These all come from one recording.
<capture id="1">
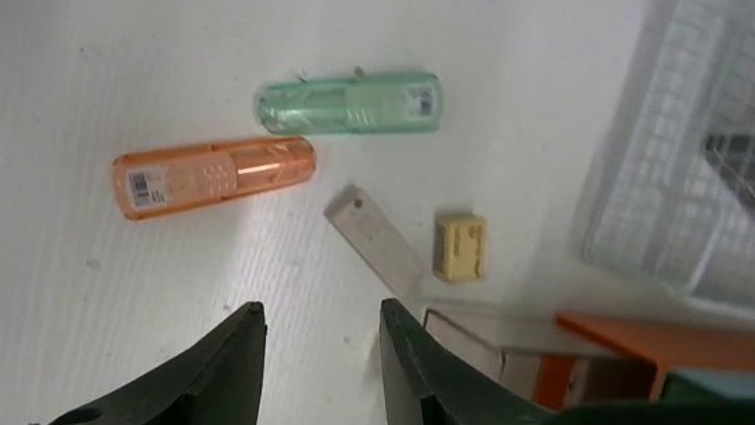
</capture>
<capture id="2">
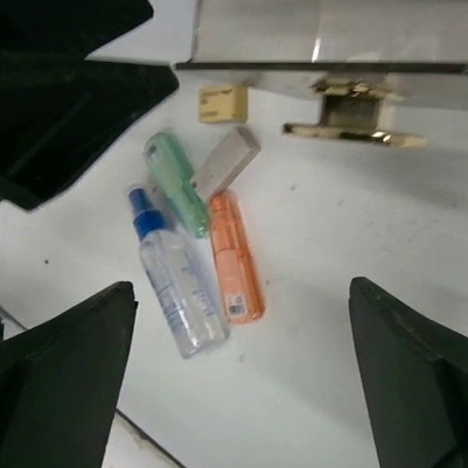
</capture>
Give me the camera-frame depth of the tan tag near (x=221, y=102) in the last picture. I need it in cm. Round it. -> It's roughly 29 centimetres from the lens.
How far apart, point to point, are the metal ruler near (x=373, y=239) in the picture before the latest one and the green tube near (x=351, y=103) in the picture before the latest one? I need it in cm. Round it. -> I get 6 centimetres.
